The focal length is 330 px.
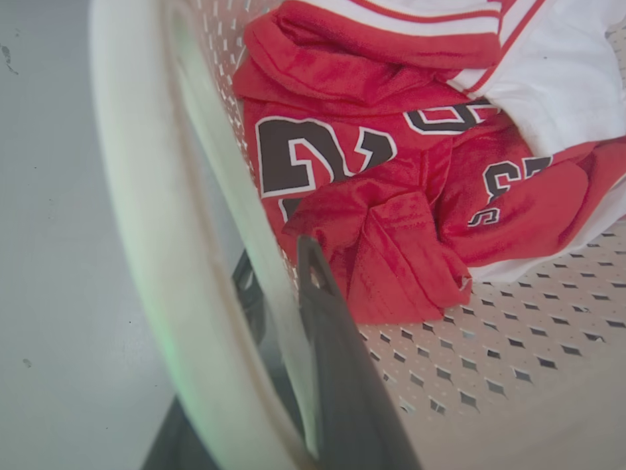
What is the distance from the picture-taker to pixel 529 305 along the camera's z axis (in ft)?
0.74

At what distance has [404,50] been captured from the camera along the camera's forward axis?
0.17 metres

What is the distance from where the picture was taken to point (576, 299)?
21.9cm

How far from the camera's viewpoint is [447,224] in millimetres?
229

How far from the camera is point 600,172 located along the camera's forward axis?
23.2 centimetres

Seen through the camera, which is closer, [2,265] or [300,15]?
[300,15]

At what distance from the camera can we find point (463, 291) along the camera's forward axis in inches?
8.99

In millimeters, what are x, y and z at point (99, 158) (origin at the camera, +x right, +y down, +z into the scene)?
(-287, -103, 410)

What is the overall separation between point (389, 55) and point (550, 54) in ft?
0.37

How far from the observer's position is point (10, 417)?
1.414ft

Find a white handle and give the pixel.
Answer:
(134, 196)

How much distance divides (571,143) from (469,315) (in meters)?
0.13

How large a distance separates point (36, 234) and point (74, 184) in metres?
0.09

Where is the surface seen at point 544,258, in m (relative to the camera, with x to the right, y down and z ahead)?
(0.165, 0.017, 0.239)

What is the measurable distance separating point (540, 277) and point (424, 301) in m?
0.09

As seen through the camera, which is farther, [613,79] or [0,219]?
[0,219]

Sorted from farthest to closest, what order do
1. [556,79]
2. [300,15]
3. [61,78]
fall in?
[61,78], [556,79], [300,15]

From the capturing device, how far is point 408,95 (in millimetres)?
196
